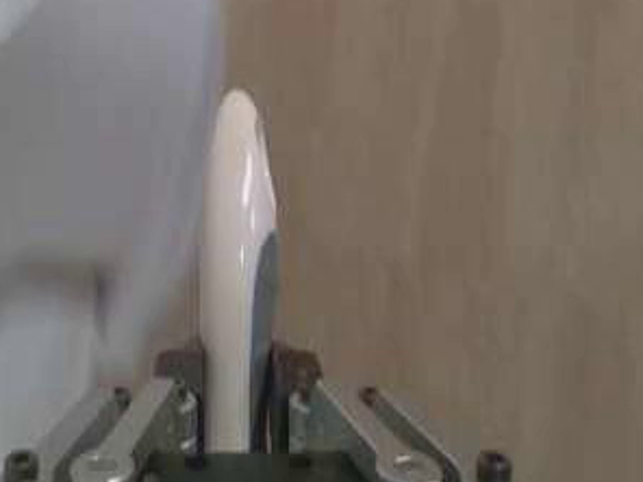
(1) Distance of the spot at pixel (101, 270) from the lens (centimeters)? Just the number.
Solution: 30.7
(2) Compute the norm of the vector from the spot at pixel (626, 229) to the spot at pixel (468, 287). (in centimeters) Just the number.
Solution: 11.7
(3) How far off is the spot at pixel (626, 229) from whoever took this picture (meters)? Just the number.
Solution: 0.540
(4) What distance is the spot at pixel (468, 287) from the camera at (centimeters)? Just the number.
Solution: 59.2
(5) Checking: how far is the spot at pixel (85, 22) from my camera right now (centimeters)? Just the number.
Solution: 27.0
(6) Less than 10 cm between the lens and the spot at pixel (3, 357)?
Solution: No.
